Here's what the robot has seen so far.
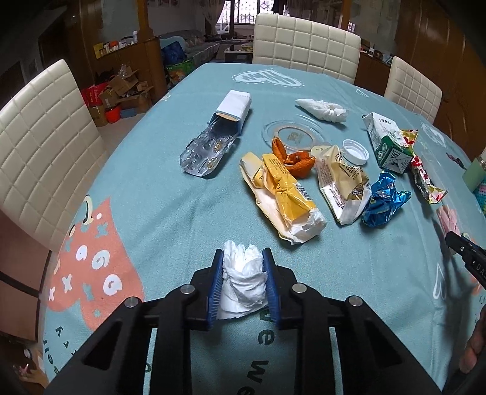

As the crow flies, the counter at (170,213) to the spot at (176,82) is 2581mm.
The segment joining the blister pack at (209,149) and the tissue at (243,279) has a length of 133mm.
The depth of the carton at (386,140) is 183mm.
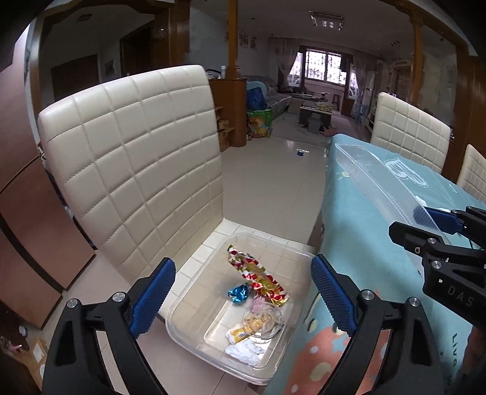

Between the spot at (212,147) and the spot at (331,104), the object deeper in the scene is the spot at (331,104).
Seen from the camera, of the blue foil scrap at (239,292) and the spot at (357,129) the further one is the spot at (357,129).
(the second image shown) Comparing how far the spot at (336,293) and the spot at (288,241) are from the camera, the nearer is the spot at (336,293).
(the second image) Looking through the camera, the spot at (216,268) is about 384mm away.
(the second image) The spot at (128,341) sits 43mm from the camera.
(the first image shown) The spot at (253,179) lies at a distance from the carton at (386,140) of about 196mm.
